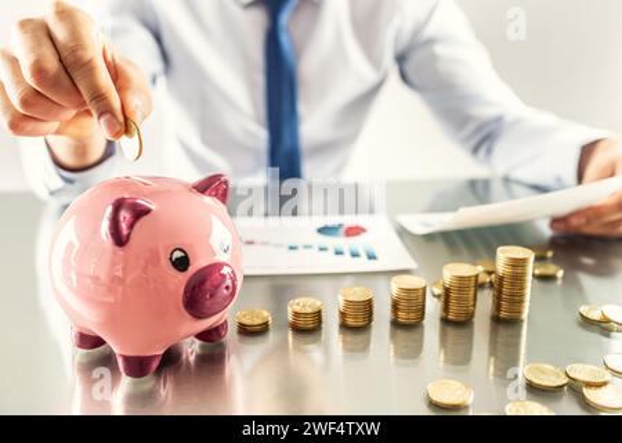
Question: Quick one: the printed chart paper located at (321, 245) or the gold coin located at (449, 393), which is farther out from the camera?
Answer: the printed chart paper

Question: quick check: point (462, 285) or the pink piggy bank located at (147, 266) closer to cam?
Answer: the pink piggy bank located at (147, 266)

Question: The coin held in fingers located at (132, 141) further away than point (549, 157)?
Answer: no

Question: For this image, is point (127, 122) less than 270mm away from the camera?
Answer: no

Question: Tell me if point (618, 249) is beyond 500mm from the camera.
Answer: yes

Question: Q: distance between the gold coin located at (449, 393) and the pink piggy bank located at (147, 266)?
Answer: ~184mm

